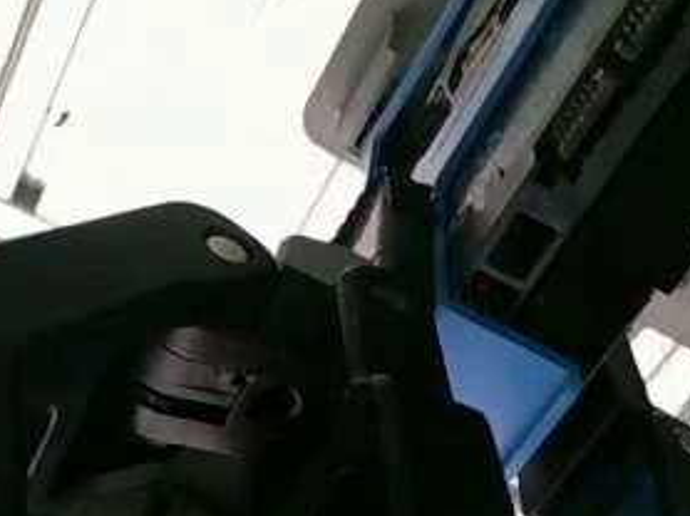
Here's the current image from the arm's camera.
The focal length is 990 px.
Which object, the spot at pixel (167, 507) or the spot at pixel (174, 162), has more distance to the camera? spot at pixel (167, 507)
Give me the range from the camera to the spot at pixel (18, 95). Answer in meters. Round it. 0.32
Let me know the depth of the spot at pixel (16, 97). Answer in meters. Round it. 0.32
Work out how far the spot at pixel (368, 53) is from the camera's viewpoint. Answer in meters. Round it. 0.30
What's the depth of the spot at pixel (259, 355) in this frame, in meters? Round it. 0.11
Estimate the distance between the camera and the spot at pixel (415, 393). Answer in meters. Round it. 0.10
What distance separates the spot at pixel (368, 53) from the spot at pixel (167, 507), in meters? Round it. 1.16
